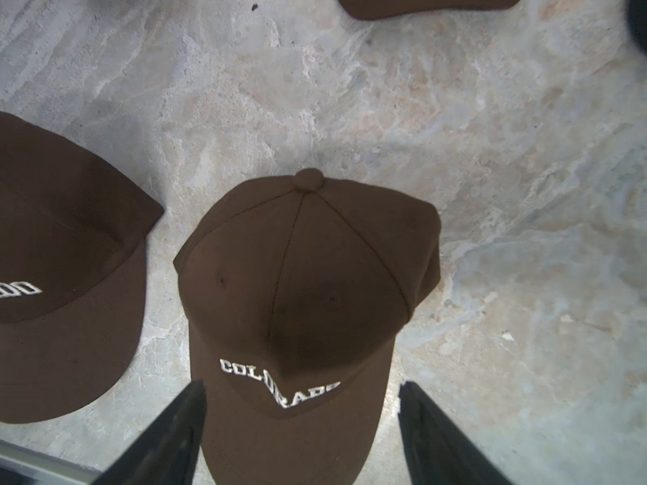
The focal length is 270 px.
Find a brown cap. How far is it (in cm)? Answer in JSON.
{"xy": [45, 221], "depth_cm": 17.5}
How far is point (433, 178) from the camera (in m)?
0.218
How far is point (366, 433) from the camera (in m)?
0.212
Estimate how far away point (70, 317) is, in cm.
22.1
